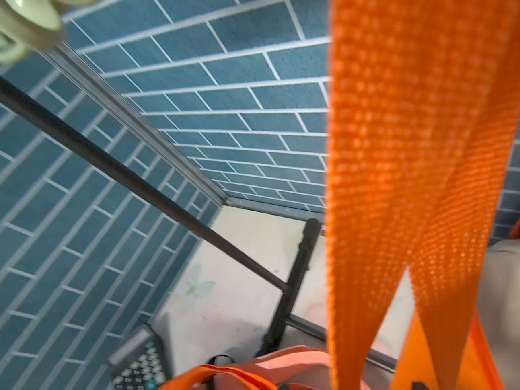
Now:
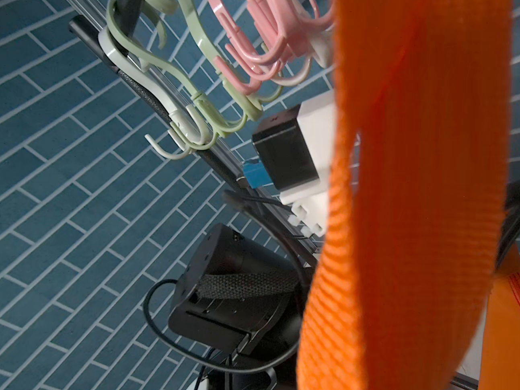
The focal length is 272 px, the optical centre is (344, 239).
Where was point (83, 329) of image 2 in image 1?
out of view
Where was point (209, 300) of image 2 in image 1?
moved
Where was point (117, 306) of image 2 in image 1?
out of view
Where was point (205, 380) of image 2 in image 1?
moved
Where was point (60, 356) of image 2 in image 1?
out of view
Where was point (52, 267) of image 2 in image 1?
out of view
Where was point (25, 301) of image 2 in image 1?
out of view
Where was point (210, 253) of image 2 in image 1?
moved
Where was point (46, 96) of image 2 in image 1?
out of view
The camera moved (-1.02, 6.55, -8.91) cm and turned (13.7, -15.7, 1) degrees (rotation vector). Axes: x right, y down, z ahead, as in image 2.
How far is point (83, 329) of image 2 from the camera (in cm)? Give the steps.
Same point in image 1: out of view, so can't triangulate
Depth by eye ≈ 56.1 cm
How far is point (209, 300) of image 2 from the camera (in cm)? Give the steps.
Same point in image 1: it moved, so can't triangulate
Depth by eye ≈ 16.7 cm
